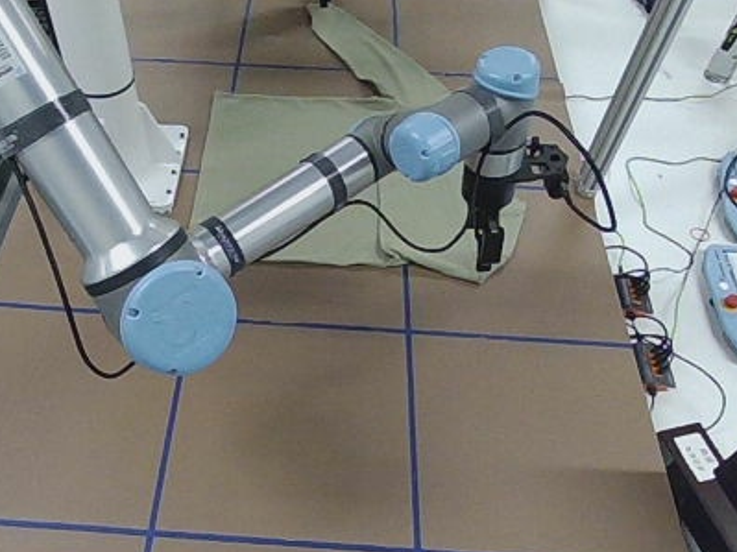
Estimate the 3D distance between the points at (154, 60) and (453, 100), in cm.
115.3
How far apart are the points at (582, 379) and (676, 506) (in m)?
0.245
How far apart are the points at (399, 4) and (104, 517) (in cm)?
159.6
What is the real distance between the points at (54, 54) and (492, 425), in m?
0.857
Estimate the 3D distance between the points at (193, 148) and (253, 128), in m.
0.151
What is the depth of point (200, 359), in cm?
68.0
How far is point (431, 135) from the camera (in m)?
0.776
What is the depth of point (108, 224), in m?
0.639
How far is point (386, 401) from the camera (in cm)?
115.8
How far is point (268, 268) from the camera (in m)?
1.321
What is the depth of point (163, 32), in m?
1.805
